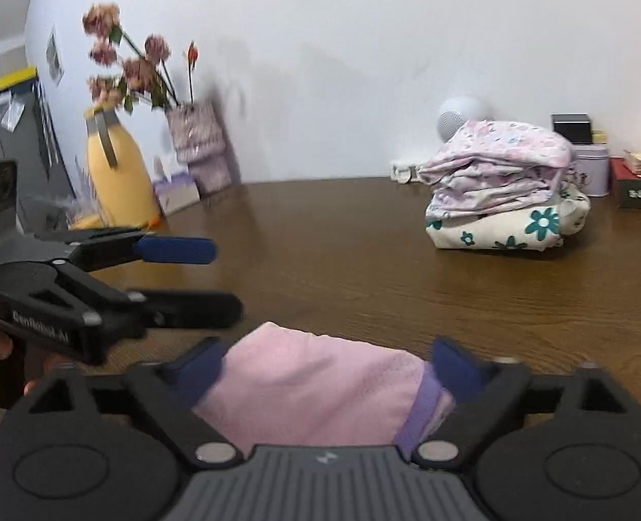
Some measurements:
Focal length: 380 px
**Assess if the spot at (169, 269) is at a larger distance from the camera than the spot at (302, 18). Yes or no?**
no

**Checking: how far is the spot at (62, 211) from my camera right now?**
about 2458 mm

**How much distance lies between the spot at (579, 315) and the spot at (169, 269), point to point?**
about 509 mm

**What's the camera depth reading for the spot at (494, 306)?**
about 272 mm

